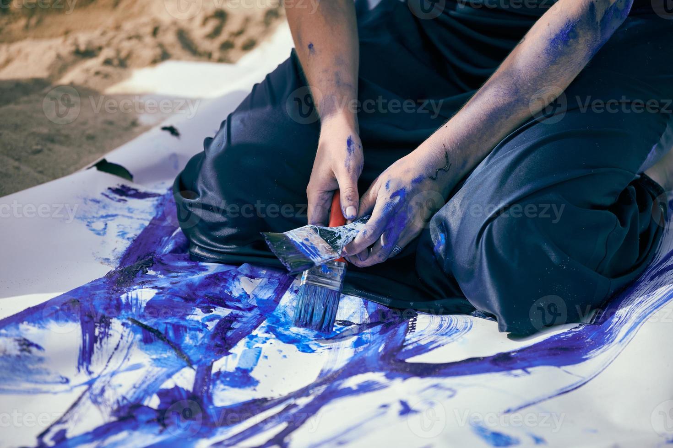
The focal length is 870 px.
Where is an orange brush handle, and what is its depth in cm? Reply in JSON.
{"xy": [336, 215], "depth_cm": 107.3}
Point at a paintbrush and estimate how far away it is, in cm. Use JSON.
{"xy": [322, 285], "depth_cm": 101.6}
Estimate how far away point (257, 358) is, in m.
0.99
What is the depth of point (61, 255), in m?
1.19
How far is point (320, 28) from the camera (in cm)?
119.0
